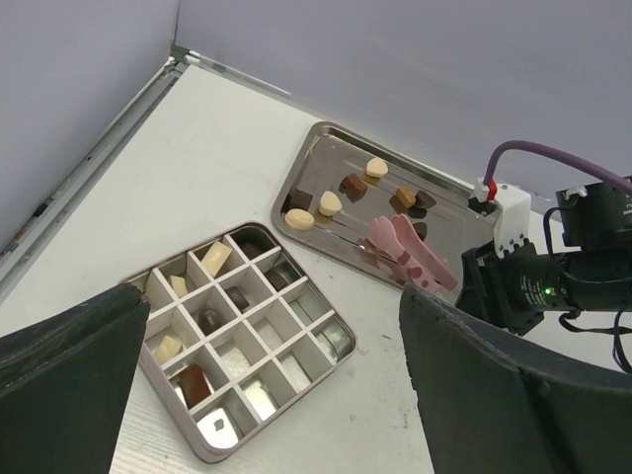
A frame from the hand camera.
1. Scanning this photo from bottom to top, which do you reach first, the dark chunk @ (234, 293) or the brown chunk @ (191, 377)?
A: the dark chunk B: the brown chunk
B
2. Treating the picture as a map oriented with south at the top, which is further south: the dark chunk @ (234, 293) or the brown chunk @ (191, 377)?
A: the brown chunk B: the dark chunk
B
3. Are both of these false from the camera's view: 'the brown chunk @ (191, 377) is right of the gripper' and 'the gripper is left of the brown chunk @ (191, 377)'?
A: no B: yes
B
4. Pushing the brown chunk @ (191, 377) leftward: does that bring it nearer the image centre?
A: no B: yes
A
